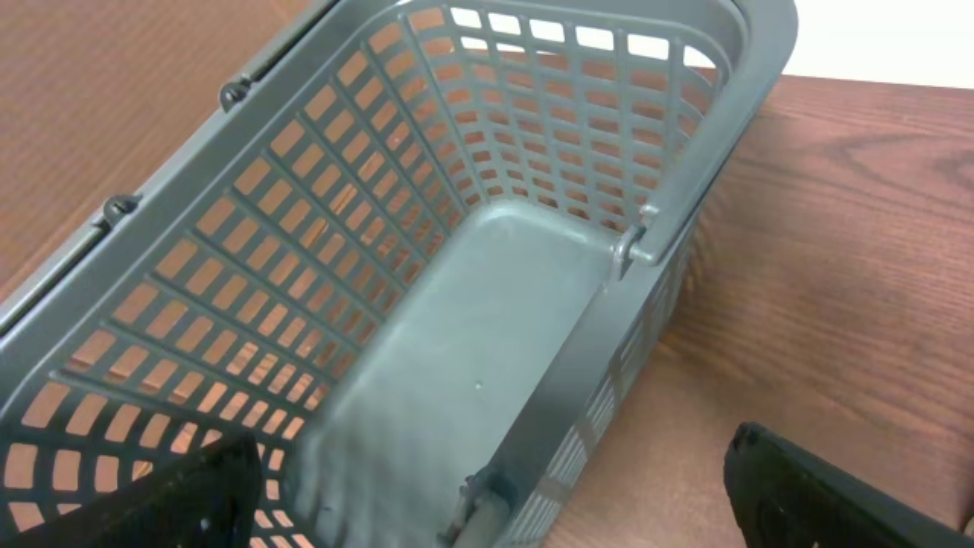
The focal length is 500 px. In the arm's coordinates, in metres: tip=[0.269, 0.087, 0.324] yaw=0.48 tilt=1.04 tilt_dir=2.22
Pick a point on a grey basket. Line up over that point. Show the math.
Grey basket: pixel (373, 288)
Going straight down, the gripper lands at: (546, 495)
Error right in the image: about -0.188 m
Error up in the image: about 0.211 m
Image right, in the arm's axes = (cos(yaw), sin(yaw)) = (cos(0.48), sin(0.48)) = (0.887, 0.462)
Image up, in the arm's axes = (-sin(yaw), cos(yaw)) = (-0.462, 0.887)
Move = error right * image right + error up * image up = -0.188 * (0.887, 0.462) + 0.211 * (-0.462, 0.887) = (-0.264, 0.100) m
Target = tip + move = (0.269, 0.087) + (-0.264, 0.100) = (0.005, 0.187) m
Distance to move = sqrt((-0.264)^2 + 0.100^2) = 0.282 m
Lined up before the move (within 0.02 m)? 0.282 >= 0.02, so no
